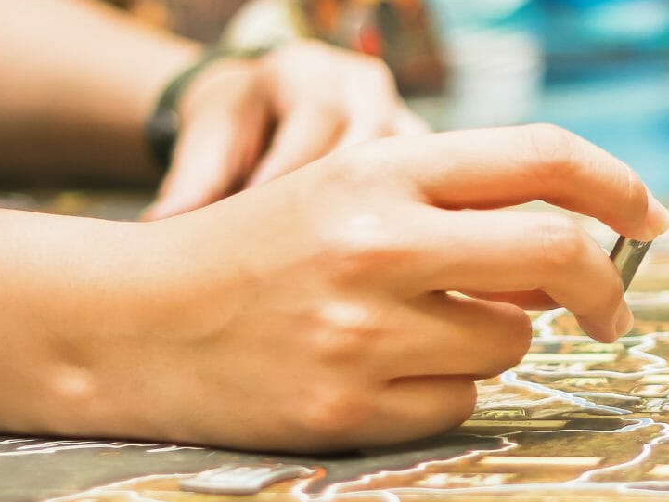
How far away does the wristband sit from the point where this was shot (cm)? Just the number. 101.6
